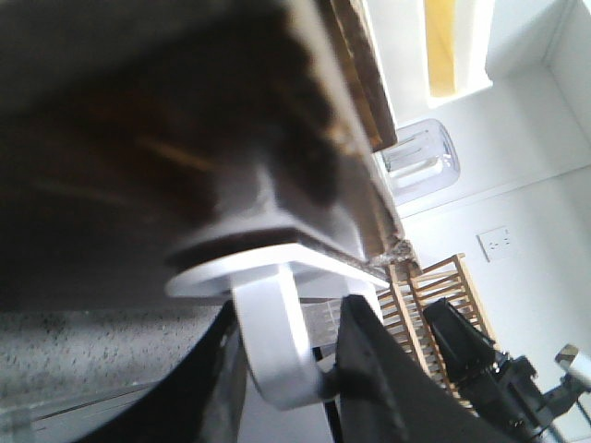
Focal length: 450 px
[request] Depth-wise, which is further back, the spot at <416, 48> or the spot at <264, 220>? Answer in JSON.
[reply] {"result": "spot at <416, 48>"}
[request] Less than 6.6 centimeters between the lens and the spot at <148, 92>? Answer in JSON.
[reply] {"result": true}
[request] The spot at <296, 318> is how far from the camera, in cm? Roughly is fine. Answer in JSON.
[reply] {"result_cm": 10}
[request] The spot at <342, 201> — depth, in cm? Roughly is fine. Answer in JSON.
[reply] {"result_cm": 9}
